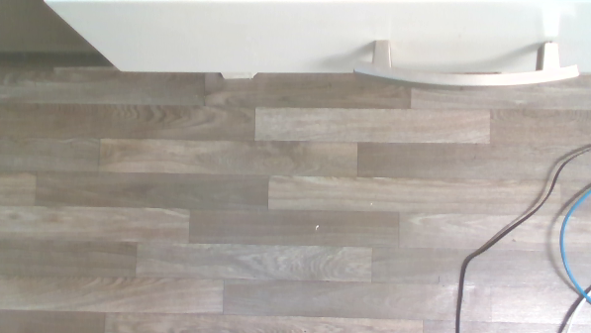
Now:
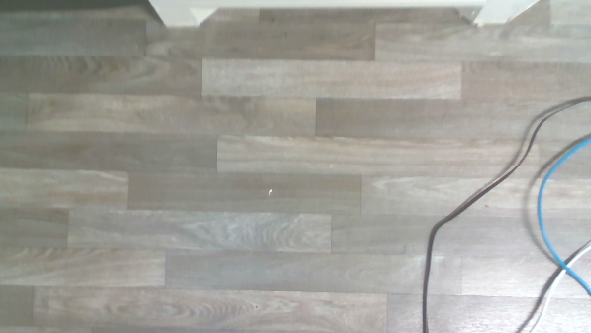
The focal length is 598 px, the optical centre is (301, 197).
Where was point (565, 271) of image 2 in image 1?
[586, 299]
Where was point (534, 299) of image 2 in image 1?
[557, 325]
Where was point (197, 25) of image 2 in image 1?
[251, 77]
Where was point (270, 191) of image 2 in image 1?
[317, 226]
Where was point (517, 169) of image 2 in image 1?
[541, 207]
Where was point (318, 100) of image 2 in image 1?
[359, 144]
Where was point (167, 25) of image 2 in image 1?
[225, 77]
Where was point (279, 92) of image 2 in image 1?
[324, 137]
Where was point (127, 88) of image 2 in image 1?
[188, 134]
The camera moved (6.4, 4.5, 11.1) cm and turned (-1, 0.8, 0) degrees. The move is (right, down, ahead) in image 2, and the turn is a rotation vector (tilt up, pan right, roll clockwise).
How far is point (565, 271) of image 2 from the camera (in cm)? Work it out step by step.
Same point in image 1: (586, 299)
Lens distortion: small
Without the rotation = (586, 299) rotated by (1, -0.8, 0) degrees = (575, 288)
Disparity in y = 288 − 271 = 17 px
Pixels from centre = 288 − 197 = 91 px
Depth = (focal length × move down − pixels from centre × move ahead) ÷ disparity = (598 × 4.5 − 91 × 11.1) ÷ 17 = (2691 − 1010.1) ÷ 17 = 1680.9 ÷ 17 = 98.9 cm
